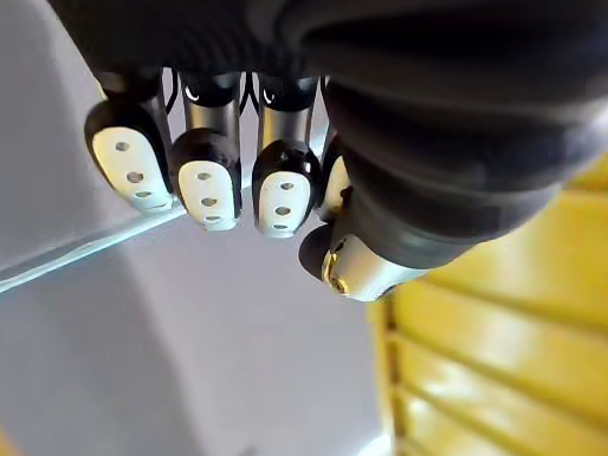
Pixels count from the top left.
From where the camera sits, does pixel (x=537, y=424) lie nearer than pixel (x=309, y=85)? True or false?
false

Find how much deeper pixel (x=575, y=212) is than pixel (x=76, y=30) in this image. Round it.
about 8 cm

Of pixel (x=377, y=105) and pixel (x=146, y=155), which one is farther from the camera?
pixel (x=146, y=155)

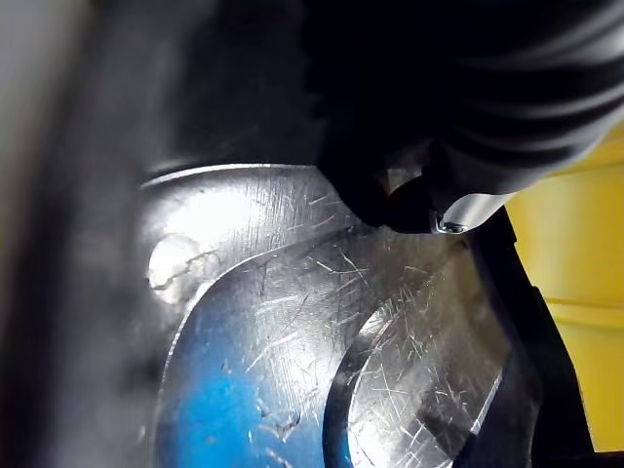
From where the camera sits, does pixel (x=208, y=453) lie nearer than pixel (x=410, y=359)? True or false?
true

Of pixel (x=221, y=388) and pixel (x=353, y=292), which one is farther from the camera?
pixel (x=353, y=292)

